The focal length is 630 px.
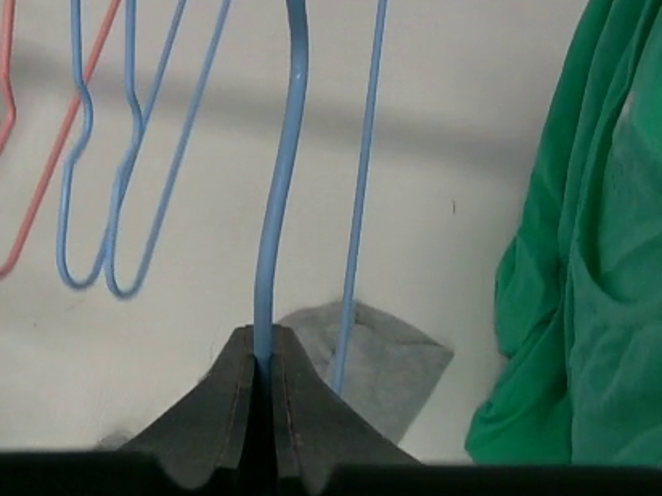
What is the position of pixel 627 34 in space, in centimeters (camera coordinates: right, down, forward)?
(16.8, -12.1, 37.7)

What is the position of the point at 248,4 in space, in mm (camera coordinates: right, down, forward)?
(-92, -268, 689)

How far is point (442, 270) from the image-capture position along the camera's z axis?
0.570 meters

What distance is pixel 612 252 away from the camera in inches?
13.14

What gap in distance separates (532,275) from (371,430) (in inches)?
18.32

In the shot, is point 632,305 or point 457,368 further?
point 457,368

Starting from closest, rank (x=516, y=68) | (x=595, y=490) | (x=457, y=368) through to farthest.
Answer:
(x=595, y=490)
(x=457, y=368)
(x=516, y=68)

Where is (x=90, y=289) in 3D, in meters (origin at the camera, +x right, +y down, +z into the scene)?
(-0.227, 0.039, 0.573)

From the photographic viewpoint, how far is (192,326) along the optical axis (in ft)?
1.826

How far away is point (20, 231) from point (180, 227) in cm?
16.3

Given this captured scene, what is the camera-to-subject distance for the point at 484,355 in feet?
1.778

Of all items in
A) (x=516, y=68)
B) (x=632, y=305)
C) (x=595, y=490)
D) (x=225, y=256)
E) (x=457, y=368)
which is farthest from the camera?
(x=516, y=68)

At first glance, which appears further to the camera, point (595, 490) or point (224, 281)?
point (224, 281)

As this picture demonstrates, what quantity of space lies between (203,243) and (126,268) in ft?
0.254

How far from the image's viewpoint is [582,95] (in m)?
0.451

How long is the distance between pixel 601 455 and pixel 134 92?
1.773 feet

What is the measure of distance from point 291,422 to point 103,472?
0.189 feet

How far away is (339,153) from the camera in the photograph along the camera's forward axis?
617mm

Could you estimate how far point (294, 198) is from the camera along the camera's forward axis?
600 millimetres

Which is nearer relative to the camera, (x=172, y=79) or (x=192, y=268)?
(x=192, y=268)

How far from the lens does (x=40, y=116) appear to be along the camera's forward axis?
2.118 ft

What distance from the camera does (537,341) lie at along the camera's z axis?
1.639 feet

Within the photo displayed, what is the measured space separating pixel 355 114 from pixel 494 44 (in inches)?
6.32
